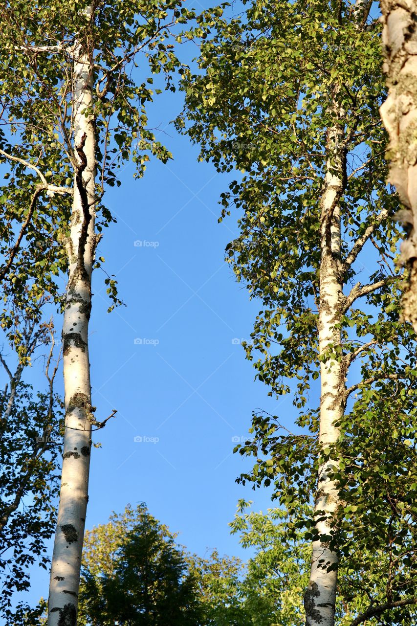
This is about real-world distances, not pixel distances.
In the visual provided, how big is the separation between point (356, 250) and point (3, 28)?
6805 mm

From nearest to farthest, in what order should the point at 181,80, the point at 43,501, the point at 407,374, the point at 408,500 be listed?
the point at 408,500 < the point at 407,374 < the point at 181,80 < the point at 43,501

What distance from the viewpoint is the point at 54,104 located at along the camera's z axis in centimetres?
1047

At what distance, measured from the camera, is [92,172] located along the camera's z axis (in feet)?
28.2

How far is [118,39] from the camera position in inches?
380

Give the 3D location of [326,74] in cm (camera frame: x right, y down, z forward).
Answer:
(198, -401, 1013)

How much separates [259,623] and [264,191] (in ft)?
58.6

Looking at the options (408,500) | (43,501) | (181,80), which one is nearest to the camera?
(408,500)

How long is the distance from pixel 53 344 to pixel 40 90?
39.1 ft

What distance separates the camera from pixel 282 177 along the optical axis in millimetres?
10289

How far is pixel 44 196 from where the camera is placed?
11070mm

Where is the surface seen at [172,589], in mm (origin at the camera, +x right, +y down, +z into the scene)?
(-1145, 8868, 19359)

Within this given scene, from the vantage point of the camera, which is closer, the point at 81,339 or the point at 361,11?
the point at 81,339

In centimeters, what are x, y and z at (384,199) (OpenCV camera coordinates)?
(298, -192, 1024)

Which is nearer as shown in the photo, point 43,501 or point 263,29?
point 263,29

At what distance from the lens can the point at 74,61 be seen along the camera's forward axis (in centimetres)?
958

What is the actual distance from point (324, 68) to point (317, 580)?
7.57 m

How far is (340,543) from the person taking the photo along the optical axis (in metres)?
6.95

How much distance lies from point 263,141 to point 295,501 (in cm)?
582

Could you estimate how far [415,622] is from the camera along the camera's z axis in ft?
44.6

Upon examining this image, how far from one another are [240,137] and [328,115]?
2533mm

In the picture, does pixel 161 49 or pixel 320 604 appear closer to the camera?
pixel 320 604

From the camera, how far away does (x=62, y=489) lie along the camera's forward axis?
6.43 meters
